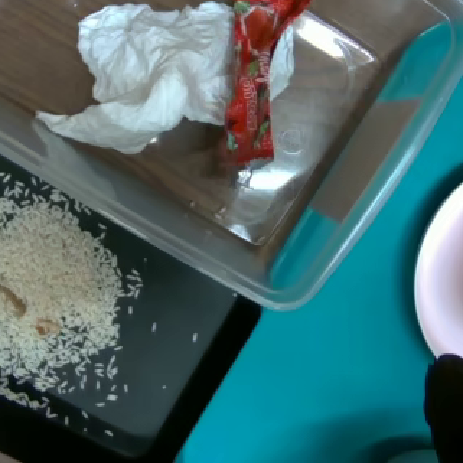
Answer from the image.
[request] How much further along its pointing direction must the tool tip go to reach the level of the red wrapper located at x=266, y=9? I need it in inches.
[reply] 10.0
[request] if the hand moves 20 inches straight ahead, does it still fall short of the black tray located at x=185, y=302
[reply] No.
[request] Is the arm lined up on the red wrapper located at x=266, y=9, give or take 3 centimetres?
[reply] No.
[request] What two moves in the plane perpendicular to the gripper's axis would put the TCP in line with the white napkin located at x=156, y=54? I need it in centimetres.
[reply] 2.9 left, then 3.1 up
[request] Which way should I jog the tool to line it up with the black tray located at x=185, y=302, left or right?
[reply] left
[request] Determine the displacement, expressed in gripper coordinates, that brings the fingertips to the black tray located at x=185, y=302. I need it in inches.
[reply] 0.6 left, then 5.5 down, then 8.1 forward
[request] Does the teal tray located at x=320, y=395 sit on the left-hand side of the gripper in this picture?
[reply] No.
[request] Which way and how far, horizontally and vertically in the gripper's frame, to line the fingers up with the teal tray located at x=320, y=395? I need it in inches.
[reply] 3.4 right, then 8.3 down
